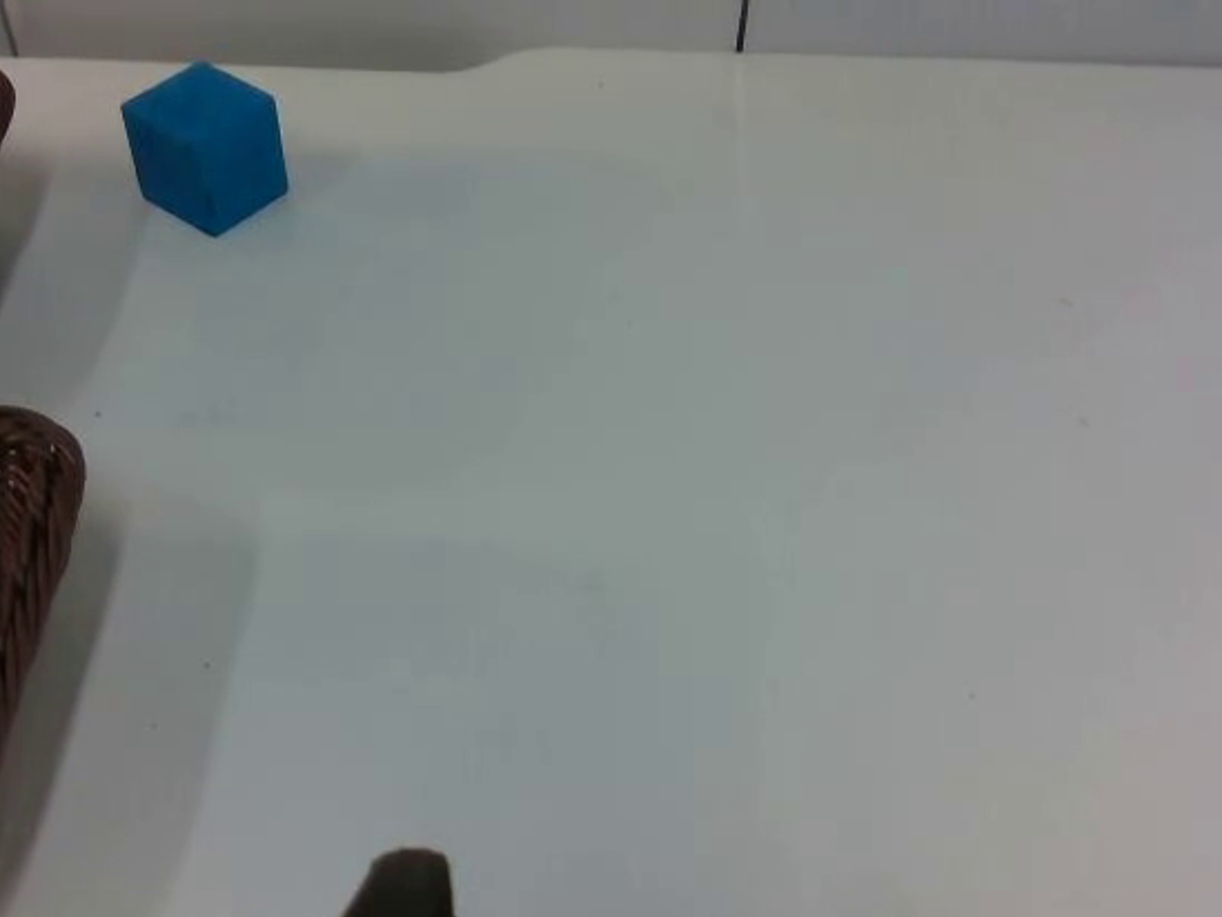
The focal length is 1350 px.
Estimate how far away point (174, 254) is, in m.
0.619
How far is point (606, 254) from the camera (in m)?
0.619
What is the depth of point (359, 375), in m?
0.568
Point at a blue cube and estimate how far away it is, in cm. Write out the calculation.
Location: (205, 145)
Edge pixels: (140, 186), (276, 111)
Span in pixels = √((276 − 140)² + (186 − 111)²) = 155 px
Physical span ≈ 7.4 cm
Depth = focal length × physical span / span in pixels = 1350 × 7.4 / 155 = 64.5 cm
